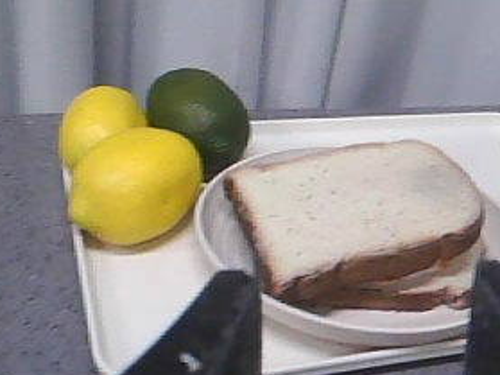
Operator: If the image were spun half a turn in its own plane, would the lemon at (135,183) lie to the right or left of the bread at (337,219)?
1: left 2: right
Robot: 2: right
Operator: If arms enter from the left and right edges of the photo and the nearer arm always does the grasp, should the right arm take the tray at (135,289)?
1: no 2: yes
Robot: 1: no
